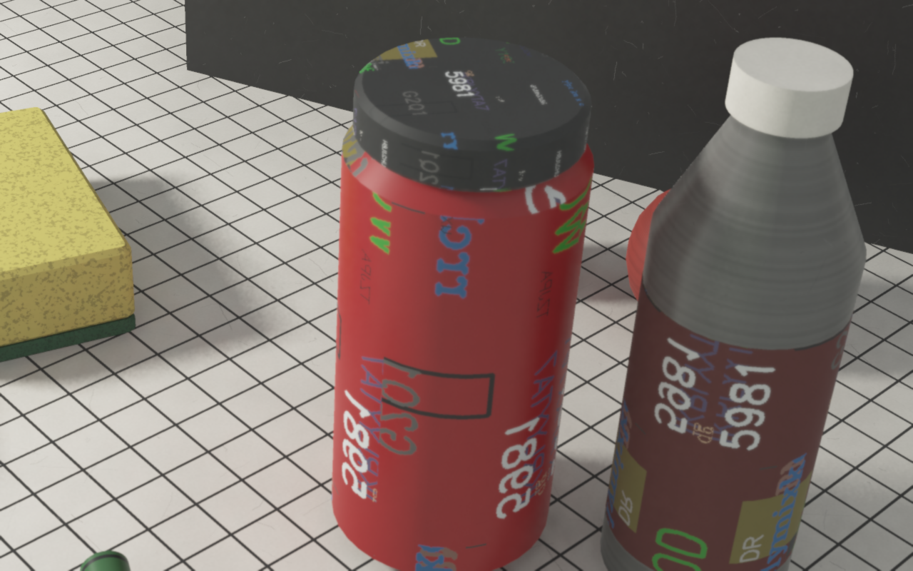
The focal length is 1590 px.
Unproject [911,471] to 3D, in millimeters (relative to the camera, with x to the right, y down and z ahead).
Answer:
(153, 63, 534)

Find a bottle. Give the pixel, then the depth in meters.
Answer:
(739, 327), 0.411 meters

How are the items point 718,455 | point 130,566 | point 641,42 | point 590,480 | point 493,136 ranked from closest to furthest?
point 493,136 < point 718,455 < point 130,566 < point 590,480 < point 641,42

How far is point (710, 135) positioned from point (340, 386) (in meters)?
0.259

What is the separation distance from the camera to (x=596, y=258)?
0.630 m

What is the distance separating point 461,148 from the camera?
1.285ft

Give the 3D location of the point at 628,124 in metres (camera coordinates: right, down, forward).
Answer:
(0.073, -0.068, 0.668)

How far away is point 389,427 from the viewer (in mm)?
443

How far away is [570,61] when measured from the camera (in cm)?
66.4

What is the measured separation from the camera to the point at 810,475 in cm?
45.7

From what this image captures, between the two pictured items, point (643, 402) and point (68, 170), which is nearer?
point (643, 402)

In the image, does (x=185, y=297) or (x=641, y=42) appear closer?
(x=185, y=297)

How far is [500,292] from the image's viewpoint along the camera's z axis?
0.414 m

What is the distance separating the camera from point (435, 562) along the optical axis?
466 millimetres

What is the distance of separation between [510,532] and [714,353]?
0.091 metres

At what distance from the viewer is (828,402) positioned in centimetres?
44.2

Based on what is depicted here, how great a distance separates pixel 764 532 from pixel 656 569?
3.4 cm

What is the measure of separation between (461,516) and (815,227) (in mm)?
132
